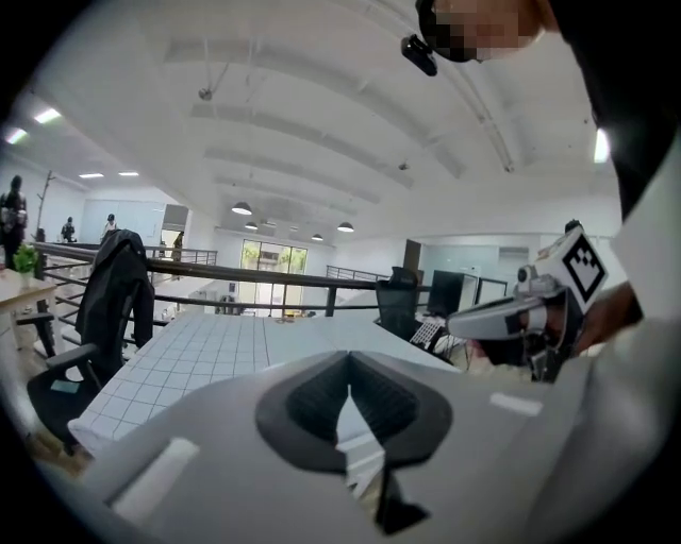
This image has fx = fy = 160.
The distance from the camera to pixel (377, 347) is 713 millimeters.
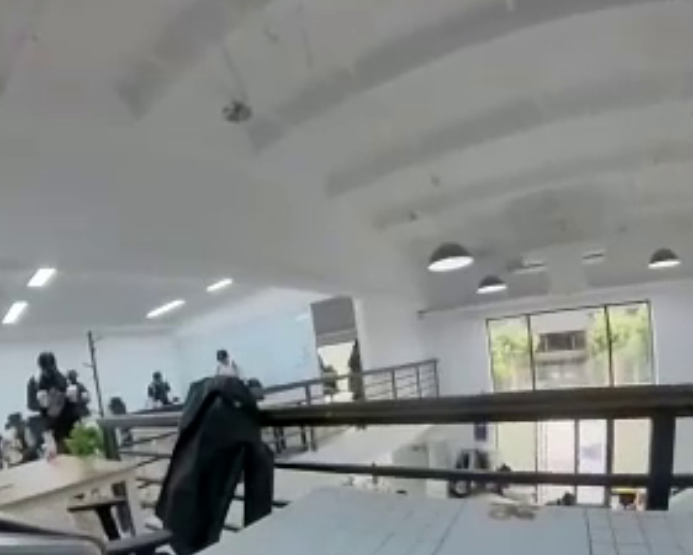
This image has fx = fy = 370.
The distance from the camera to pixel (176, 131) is 3100 millimeters.
